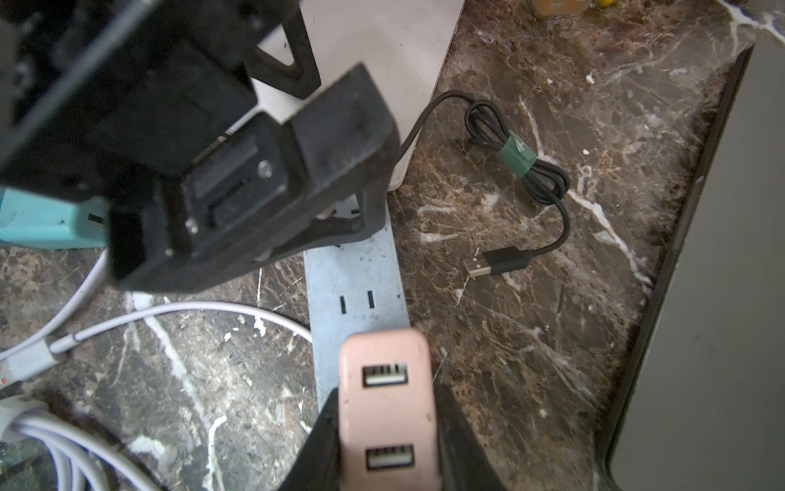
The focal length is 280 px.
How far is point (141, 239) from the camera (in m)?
0.064
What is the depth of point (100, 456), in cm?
12.9
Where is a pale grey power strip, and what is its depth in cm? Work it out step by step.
Pixel: (353, 273)
Opposite edges: (309, 316), (406, 306)
Size in the image = √((406 - 309)² + (316 - 306)²) = 98 px
Physical size ≈ 4.2 cm
Distance from the camera = focal length · physical size / size in the image = 280 · 4.2 / 98 = 12.0 cm
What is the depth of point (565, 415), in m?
0.149
